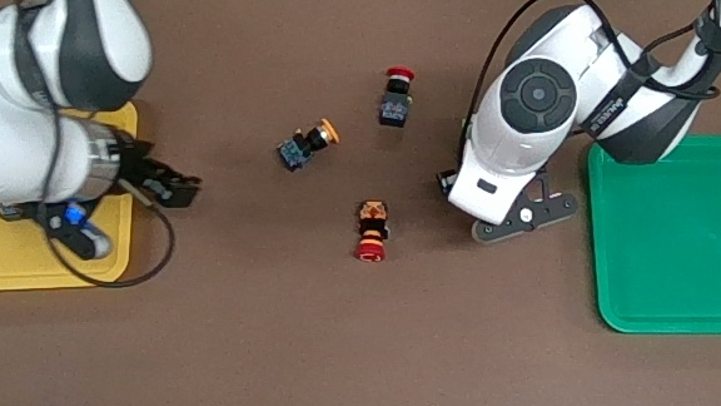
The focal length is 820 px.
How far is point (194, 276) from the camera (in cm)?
106.7
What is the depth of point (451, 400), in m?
1.016
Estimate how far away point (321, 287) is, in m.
1.065
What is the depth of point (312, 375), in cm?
102.9
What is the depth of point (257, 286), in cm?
106.3
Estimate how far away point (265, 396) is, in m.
1.019
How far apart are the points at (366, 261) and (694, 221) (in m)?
0.440
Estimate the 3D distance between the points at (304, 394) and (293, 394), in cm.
1.4
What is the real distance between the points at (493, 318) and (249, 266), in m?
0.325
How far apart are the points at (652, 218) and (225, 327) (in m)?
0.579
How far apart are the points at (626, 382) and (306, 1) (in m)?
0.688
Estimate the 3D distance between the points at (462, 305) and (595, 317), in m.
0.168
